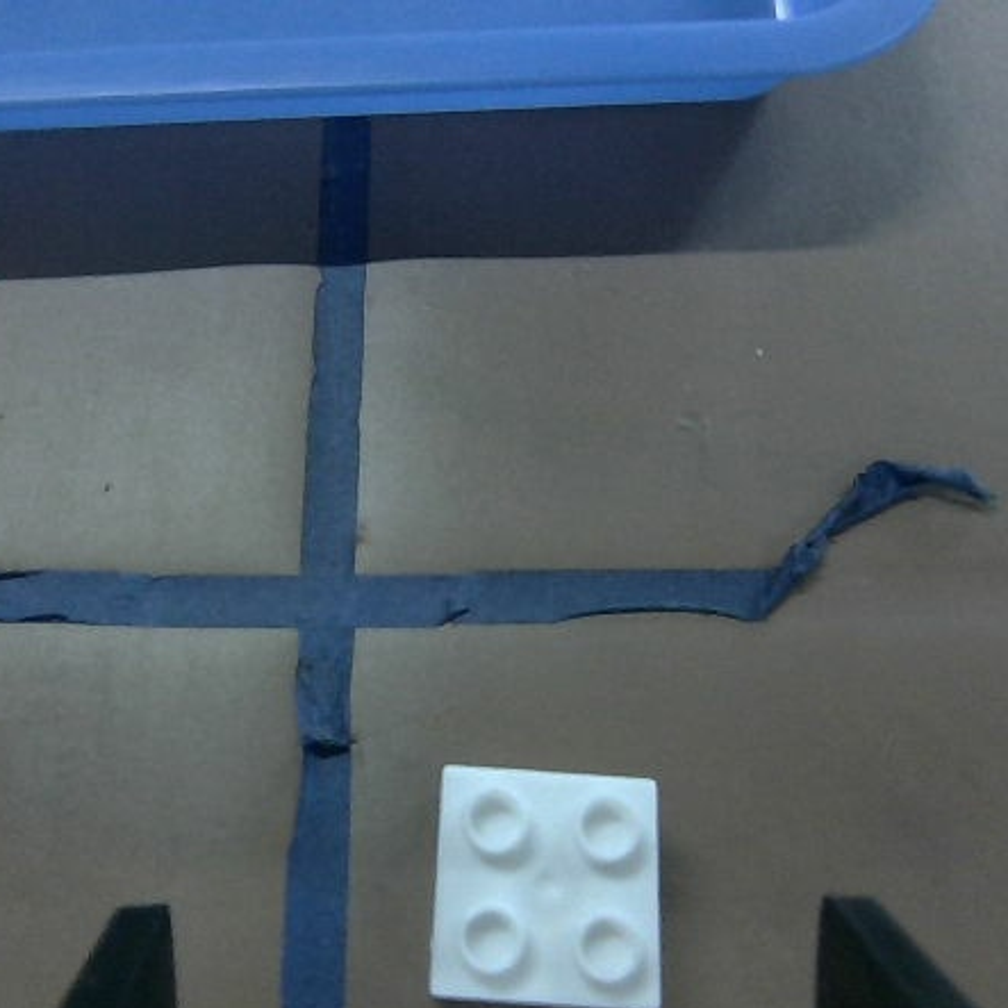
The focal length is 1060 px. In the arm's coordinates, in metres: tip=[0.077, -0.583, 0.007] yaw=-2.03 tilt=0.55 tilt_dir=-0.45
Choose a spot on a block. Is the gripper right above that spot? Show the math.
Block: at (547, 899)
Going straight down, the gripper lands at: (489, 927)
Gap right in the picture: about 0.008 m
Gap up in the picture: about 0.002 m
Picture right, in the arm's axes = (cos(yaw), sin(yaw)) = (cos(-2.03), sin(-2.03)) = (-0.443, -0.896)
Picture up, in the arm's axes = (-sin(yaw), cos(yaw)) = (0.896, -0.443)
Move = gap right * picture right + gap up * picture up = 0.008 * (-0.443, -0.896) + 0.002 * (0.896, -0.443) = (-0.002, -0.008) m
Target = tip + move = (0.077, -0.583) + (-0.002, -0.008) = (0.075, -0.591) m
Distance to move = sqrt((-0.002)^2 + (-0.008)^2) = 0.008 m
Lined up (within 0.02 m)? 0.008 < 0.02, so yes
